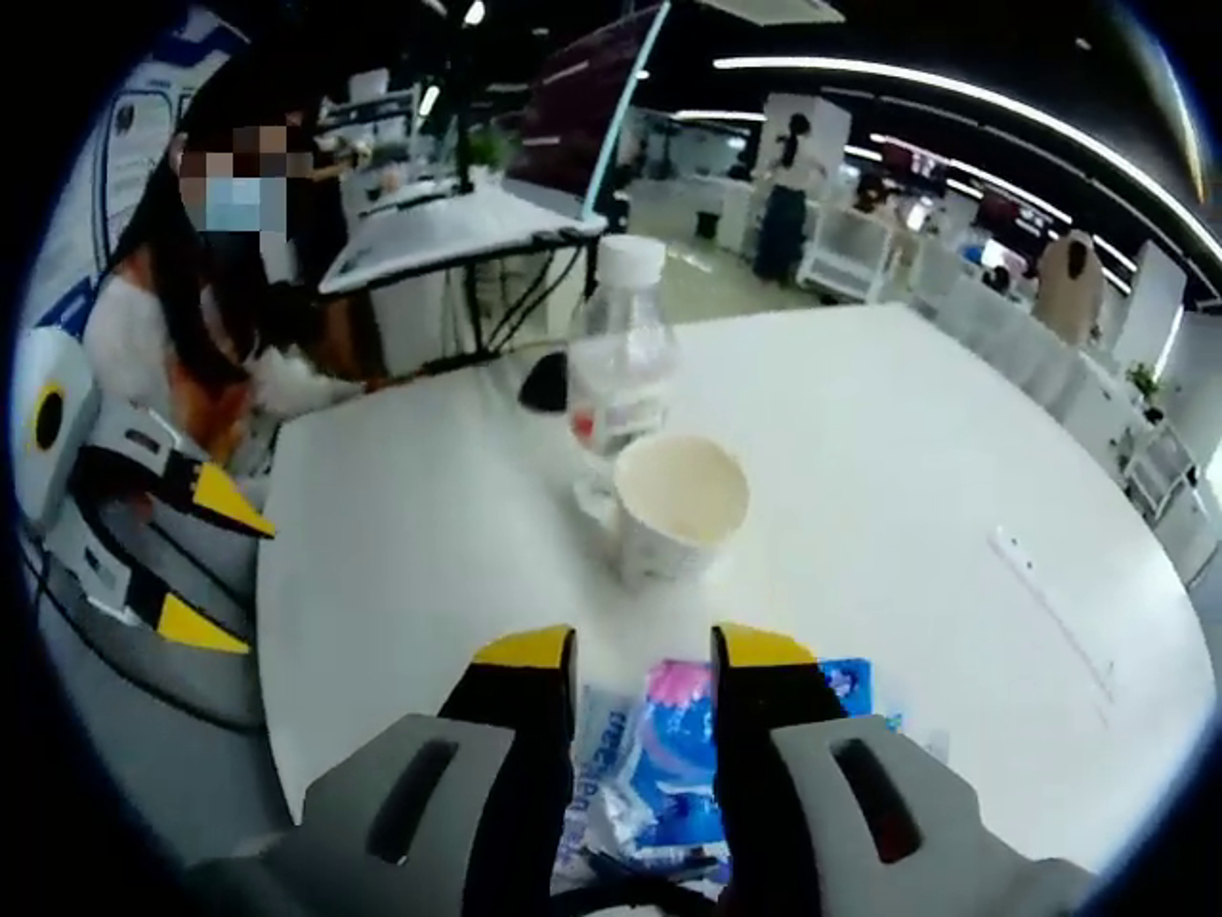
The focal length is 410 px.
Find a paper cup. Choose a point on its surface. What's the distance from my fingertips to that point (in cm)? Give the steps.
Where the fingertips would meet: at (661, 614), depth ≈ 12.8 cm
Paper cup: at (680, 488), depth ≈ 20.3 cm
Forward = object depth - fingertip depth = 20.3 - 12.8 = 7.5 cm
Right of the fingertips ≈ 1.5 cm
Down from the fingertips ≈ -3.6 cm
Total distance = sqrt(forward^2 + right^2 + down^2) = sqrt(7.5^2 + 1.5^2 + (-3.6)^2) = 8.5 cm
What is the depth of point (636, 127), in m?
3.58
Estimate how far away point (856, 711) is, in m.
0.15
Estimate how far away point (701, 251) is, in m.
3.68
